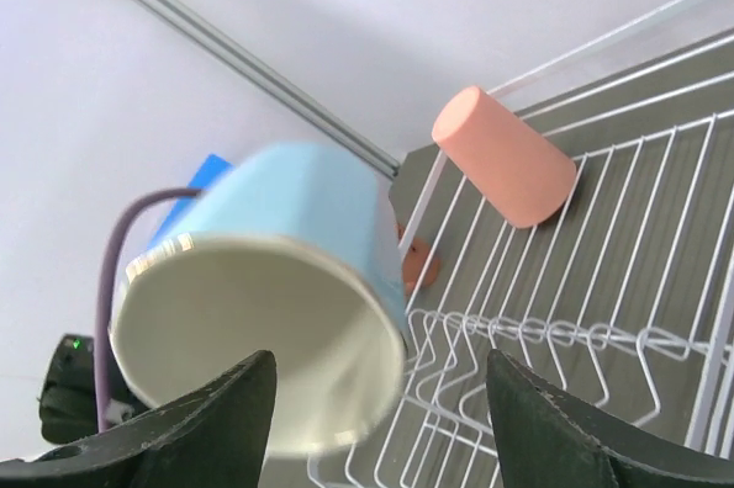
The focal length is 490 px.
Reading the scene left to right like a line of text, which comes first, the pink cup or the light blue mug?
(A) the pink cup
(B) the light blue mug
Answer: (B) the light blue mug
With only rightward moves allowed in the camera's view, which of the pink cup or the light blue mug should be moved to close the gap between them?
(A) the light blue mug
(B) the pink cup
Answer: (A) the light blue mug
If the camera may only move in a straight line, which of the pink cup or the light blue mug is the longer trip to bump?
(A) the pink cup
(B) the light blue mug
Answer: (A) the pink cup
